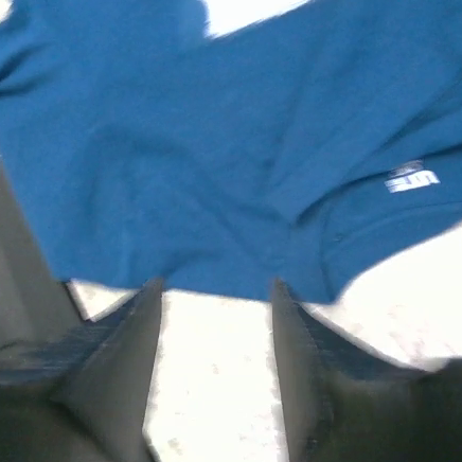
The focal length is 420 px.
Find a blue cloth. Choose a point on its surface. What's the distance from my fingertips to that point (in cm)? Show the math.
Where the fingertips would meet: pixel (214, 289), depth ≈ 14.9 cm
Blue cloth: pixel (219, 165), depth ≈ 26.2 cm
Forward = object depth - fingertip depth = 26.2 - 14.9 = 11.3 cm
Right of the fingertips ≈ -0.1 cm
Down from the fingertips ≈ -6.3 cm
Straight-line distance = √(forward² + right² + down²) = √(11.3² + (-0.1)² + (-6.3)²) = 12.9 cm
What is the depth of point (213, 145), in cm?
26.2
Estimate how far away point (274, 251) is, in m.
0.269
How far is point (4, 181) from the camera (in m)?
0.307
